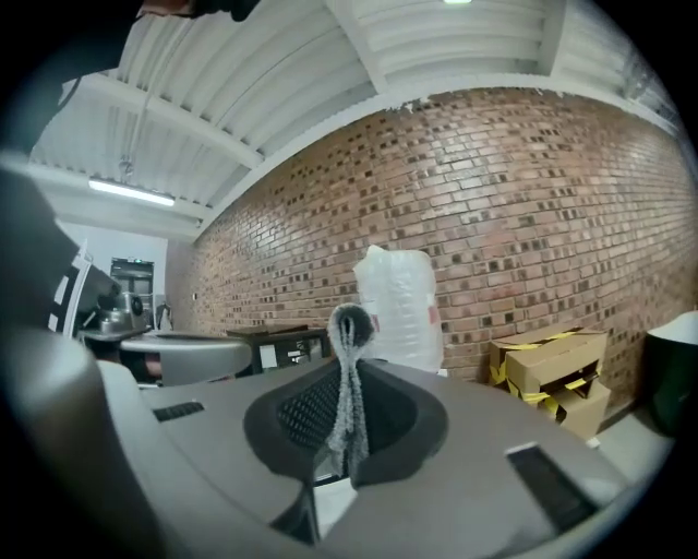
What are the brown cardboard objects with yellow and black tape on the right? boxes
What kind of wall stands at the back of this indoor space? a brick wall
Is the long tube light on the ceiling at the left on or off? on
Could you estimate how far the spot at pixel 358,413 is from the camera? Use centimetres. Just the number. 8.5
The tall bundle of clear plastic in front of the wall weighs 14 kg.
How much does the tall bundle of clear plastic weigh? 14 kg
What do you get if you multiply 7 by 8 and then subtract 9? 47
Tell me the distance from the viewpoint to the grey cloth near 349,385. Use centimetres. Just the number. 9.2
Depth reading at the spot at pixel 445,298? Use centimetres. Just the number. 67.7
